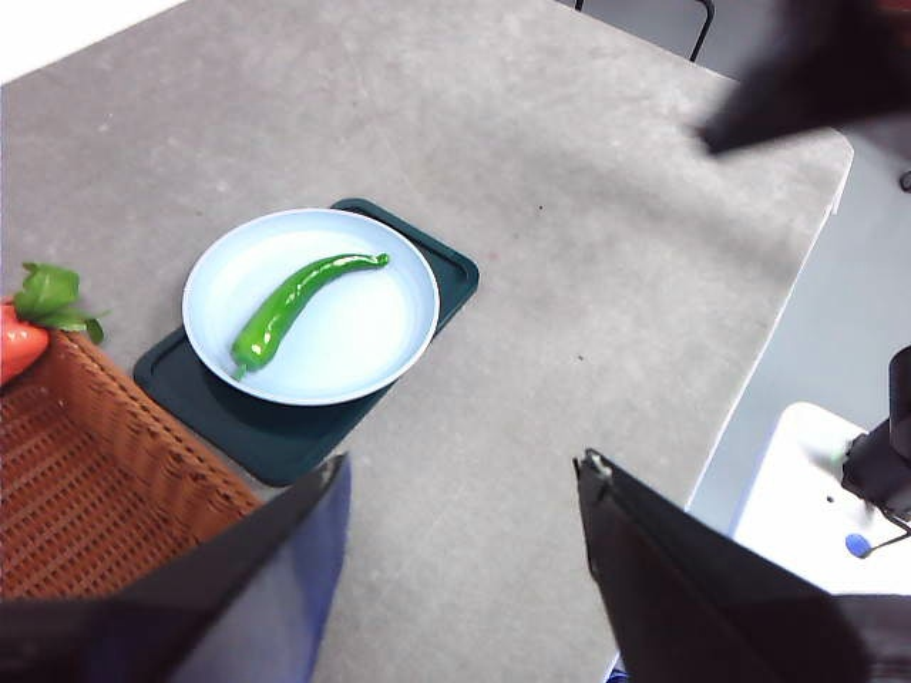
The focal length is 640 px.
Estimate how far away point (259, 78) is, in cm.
72.6
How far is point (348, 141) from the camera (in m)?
0.68
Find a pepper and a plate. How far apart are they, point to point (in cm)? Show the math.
Pepper: at (254, 347), depth: about 49.2 cm
Plate: at (365, 327), depth: about 53.9 cm
Offset in the image plane: about 7.8 cm
Depth offset = 53.9 - 49.2 = 4.7 cm
Straight-line distance = sqrt(offset in the image plane^2 + depth offset^2) = sqrt(7.8^2 + 4.7^2) = 9.1 cm
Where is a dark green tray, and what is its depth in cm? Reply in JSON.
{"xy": [276, 440], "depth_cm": 47.1}
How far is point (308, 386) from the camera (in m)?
0.50
